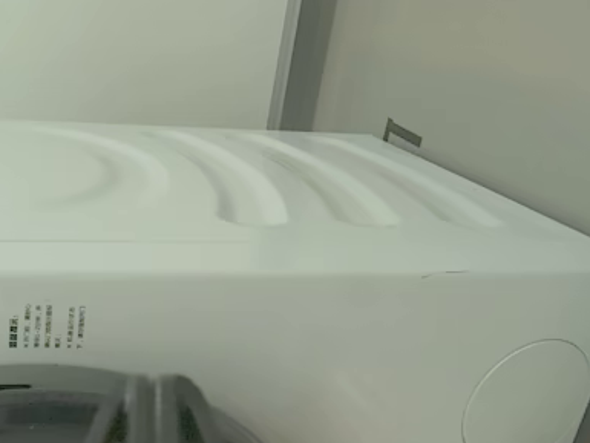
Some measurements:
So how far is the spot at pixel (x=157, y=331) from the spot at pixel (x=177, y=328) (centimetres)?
1.0 cm
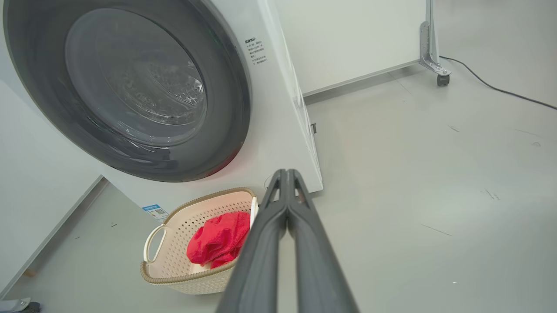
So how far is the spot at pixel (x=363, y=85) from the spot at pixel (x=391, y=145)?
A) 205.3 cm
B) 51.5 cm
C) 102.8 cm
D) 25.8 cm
B)
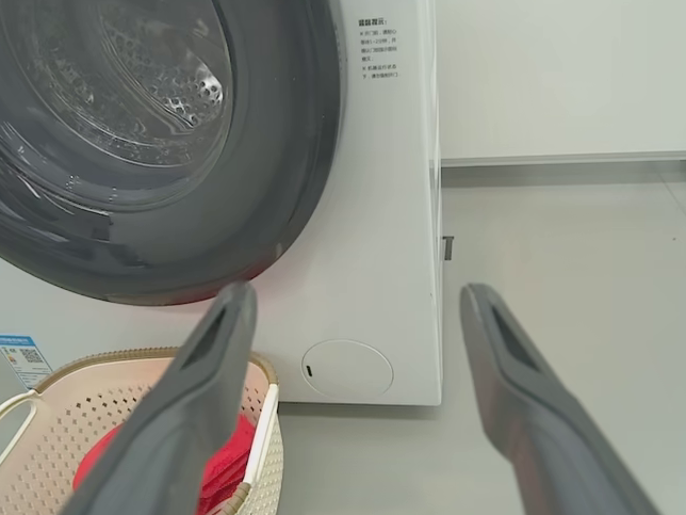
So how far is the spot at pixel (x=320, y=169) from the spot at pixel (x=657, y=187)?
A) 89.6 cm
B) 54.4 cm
A)
